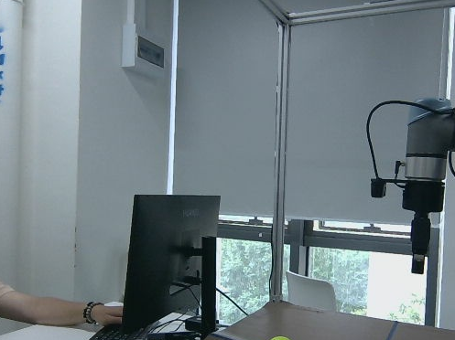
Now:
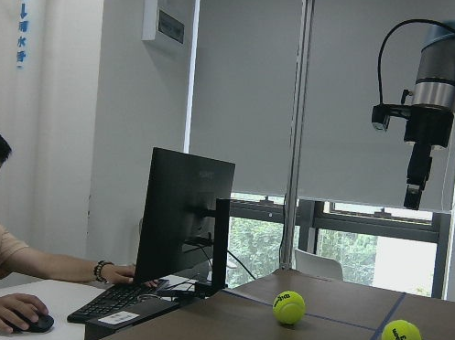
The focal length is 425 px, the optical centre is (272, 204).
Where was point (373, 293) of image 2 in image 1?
[365, 325]
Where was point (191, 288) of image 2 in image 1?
[182, 326]
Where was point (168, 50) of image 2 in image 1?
[149, 75]
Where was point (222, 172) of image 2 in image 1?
[207, 206]
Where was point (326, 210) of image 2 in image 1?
[315, 228]
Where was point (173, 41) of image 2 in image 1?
[153, 66]
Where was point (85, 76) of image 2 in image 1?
[66, 108]
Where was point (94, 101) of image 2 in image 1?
[76, 133]
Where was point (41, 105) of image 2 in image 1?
[22, 138]
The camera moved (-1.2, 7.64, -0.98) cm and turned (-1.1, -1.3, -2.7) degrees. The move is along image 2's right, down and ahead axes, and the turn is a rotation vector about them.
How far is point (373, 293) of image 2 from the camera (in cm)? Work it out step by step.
Match in image 1: (365, 325)
Lens distortion: small
With the camera's turn undone = (365, 325) rotated by (1.1, 1.3, 2.7) degrees = (369, 321)
Parallax in y = 321 - 293 = 28 px
Pixels from centre = 321 - 204 = 117 px
Depth = (focal length · move down - pixels from centre · move ahead) / parallax = (425 · 7.64 - 117 · (-0.98)) / 28 = (3247 - (-114.66)) / 28 = 3361.66 / 28 = 120.1 cm
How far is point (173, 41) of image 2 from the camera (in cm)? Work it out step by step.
Match in image 1: (153, 66)
Lens distortion: small
With the camera's turn undone = (153, 66) rotated by (1.1, 1.3, 2.7) degrees = (169, 53)
Parallax in y = 53 - 41 = 12 px
Pixels from centre = 53 - 204 = -151 px
Depth = (focal length · move down - pixels from centre · move ahead) / parallax = (425 · 7.64 - (-151) · (-0.98)) / 12 = (3247 - 147.98) / 12 = 3099.02 / 12 = 258.3 cm
